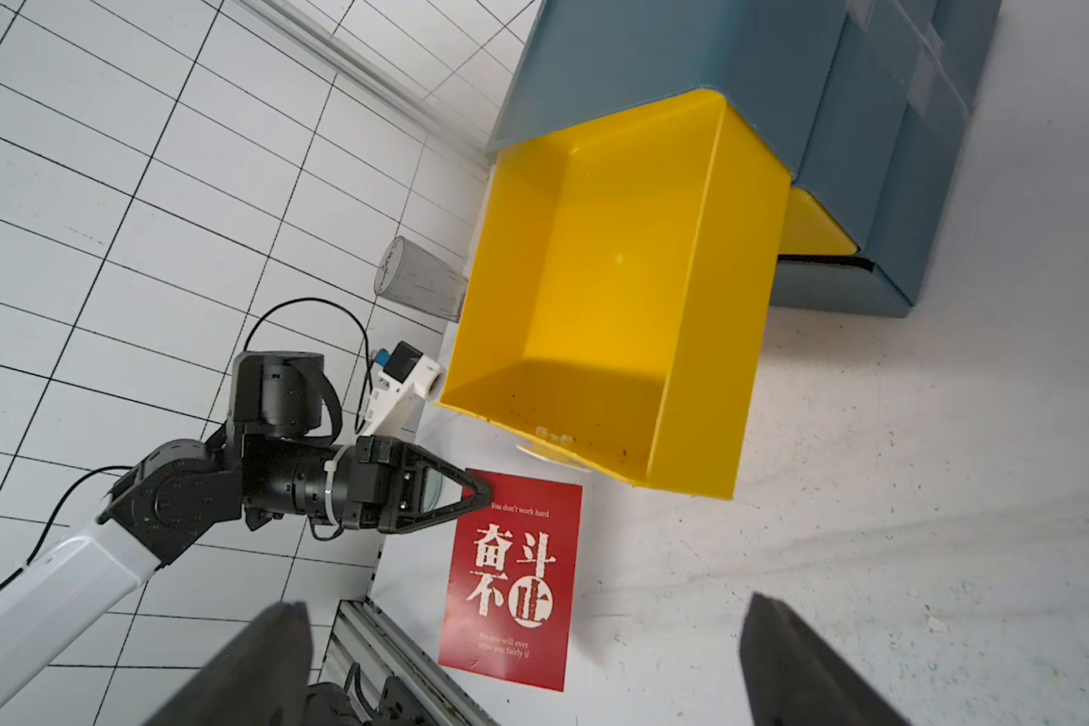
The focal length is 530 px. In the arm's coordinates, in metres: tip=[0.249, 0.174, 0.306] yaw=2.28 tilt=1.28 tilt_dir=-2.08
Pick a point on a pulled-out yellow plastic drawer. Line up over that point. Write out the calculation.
Pulled-out yellow plastic drawer: pixel (633, 225)
Going straight down, the gripper lands at: (990, 717)
Gap right in the picture ≈ -0.044 m
Gap up in the picture ≈ 0.229 m
Picture right, in the arm's axes = (cos(yaw), sin(yaw)) = (cos(2.28), sin(2.28)) = (-0.651, 0.759)
Picture up, in the arm's axes = (-sin(yaw), cos(yaw)) = (-0.759, -0.651)
Move = gap right * picture right + gap up * picture up = -0.044 * (-0.651, 0.759) + 0.229 * (-0.759, -0.651) = (-0.145, -0.182) m
New position = tip + move = (0.249, 0.174) + (-0.145, -0.182) = (0.104, -0.008) m
Distance to move = sqrt((-0.145)^2 + (-0.182)^2) = 0.233 m
Already lined up (within 0.02 m)? 0.233 >= 0.02, so no
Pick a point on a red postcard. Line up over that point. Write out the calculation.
Red postcard: pixel (507, 623)
Going straight down, the gripper lands at: (990, 717)
Gap right in the picture ≈ -0.280 m
Gap up in the picture ≈ 0.065 m
Picture right, in the arm's axes = (cos(yaw), sin(yaw)) = (cos(2.28), sin(2.28)) = (-0.651, 0.759)
Picture up, in the arm's axes = (-sin(yaw), cos(yaw)) = (-0.759, -0.651)
Move = gap right * picture right + gap up * picture up = -0.280 * (-0.651, 0.759) + 0.065 * (-0.759, -0.651) = (0.133, -0.255) m
New position = tip + move = (0.249, 0.174) + (0.133, -0.255) = (0.382, -0.081) m
Distance to move = sqrt(0.133^2 + (-0.255)^2) = 0.288 m
Already lined up (within 0.02 m)? 0.288 >= 0.02, so no
